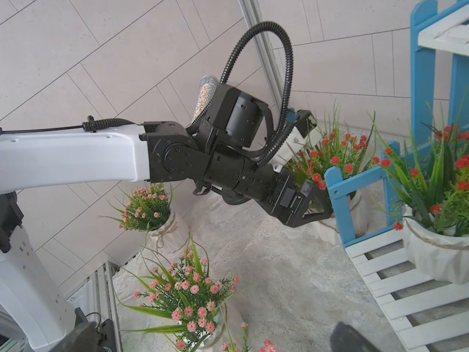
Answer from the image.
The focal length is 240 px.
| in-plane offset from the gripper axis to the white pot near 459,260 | right 0.28 m; down 0.10 m |
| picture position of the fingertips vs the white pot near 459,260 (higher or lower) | lower |
